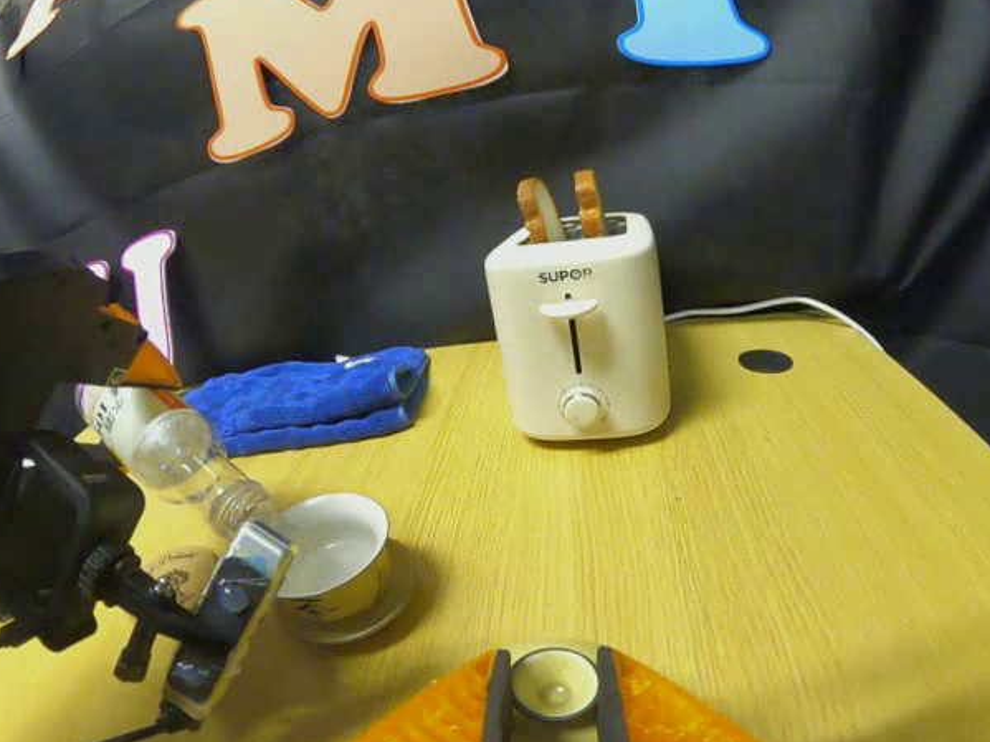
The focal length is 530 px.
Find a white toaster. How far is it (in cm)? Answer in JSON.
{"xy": [574, 288], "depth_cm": 33.0}
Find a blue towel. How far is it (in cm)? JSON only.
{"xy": [309, 404], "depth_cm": 47.0}
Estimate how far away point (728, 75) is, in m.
0.413
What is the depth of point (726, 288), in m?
0.554
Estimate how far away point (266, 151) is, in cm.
47.9
